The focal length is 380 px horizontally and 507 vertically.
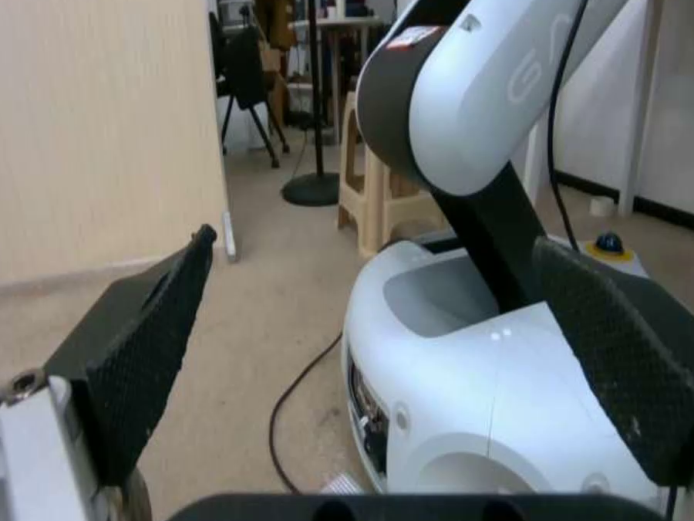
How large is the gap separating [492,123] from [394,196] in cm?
96.2

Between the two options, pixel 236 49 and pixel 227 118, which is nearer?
pixel 236 49

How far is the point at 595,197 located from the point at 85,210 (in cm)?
191.8

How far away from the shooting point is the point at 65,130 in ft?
3.754

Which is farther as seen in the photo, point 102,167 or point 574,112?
point 574,112

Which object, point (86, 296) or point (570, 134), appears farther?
point (570, 134)

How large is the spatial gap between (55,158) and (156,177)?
0.941 ft

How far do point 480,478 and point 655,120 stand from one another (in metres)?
1.541

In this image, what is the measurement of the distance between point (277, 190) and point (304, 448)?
1.438 metres

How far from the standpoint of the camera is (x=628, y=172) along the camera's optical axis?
1.469 meters

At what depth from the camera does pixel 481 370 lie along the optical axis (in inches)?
17.49

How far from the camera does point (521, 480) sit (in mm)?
392

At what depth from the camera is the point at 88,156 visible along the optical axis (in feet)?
3.874

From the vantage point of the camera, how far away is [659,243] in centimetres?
128.2

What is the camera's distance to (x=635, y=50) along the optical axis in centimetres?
143.9

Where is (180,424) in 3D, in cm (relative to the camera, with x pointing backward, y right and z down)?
(-73.0, -32.6, 24.0)

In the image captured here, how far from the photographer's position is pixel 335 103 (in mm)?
2903

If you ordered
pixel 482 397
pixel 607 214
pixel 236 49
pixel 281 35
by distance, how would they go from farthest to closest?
pixel 281 35
pixel 236 49
pixel 607 214
pixel 482 397

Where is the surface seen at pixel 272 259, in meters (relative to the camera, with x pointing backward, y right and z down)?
(-1.311, -0.260, -0.002)

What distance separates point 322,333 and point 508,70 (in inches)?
27.43

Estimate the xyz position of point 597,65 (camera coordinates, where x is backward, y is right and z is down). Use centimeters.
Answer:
(-159.5, 107.9, -62.9)

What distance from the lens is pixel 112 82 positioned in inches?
45.31

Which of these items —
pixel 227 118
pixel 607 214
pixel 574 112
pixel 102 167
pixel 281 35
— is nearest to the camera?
pixel 102 167
